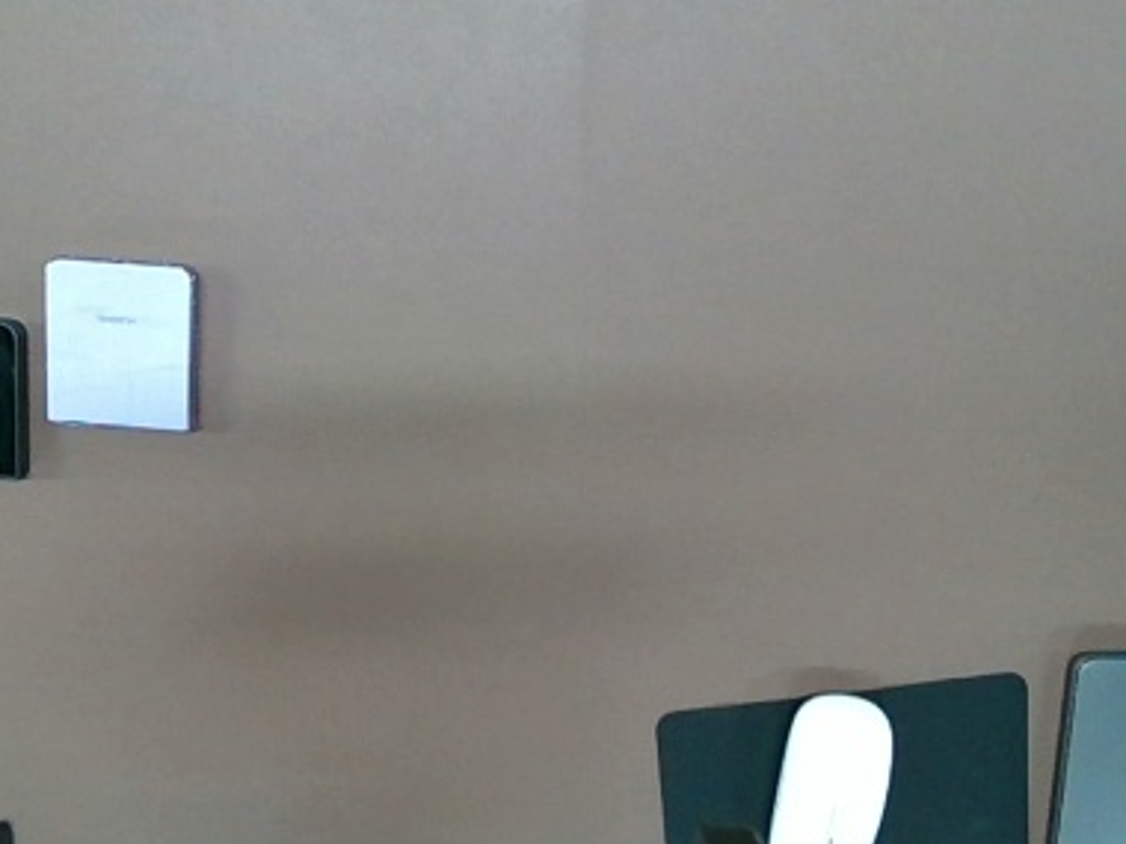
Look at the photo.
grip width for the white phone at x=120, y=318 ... 3.0 inches.
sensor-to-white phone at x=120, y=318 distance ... 22.9 inches.
